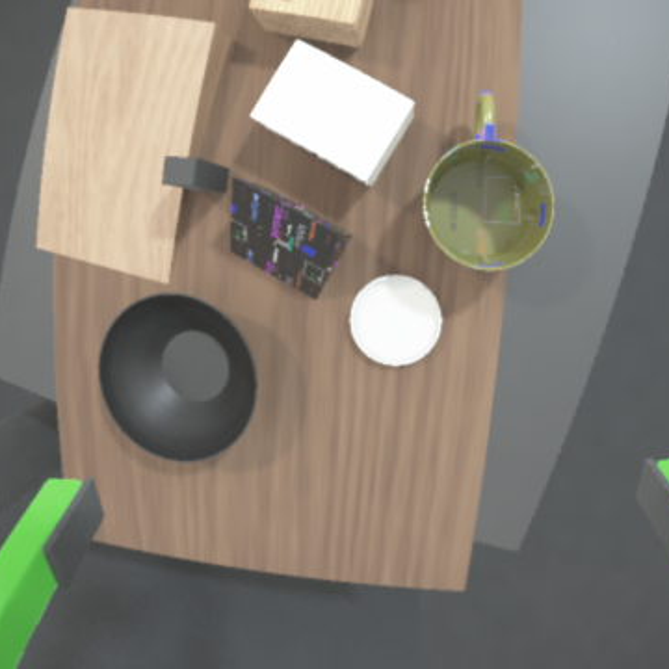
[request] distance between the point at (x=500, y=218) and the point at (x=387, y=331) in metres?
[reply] 0.13 meters
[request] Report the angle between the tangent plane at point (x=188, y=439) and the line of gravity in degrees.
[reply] 37 deg
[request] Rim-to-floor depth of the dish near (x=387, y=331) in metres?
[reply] 0.01 meters
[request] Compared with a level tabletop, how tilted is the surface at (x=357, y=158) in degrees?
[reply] 0 deg
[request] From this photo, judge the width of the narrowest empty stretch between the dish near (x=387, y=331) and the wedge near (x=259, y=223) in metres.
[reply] 0.03 meters
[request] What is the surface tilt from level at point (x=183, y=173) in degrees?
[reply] 1 deg
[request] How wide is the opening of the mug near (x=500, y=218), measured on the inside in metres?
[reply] 0.08 meters
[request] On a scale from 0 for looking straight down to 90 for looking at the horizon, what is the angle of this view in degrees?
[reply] 12 deg
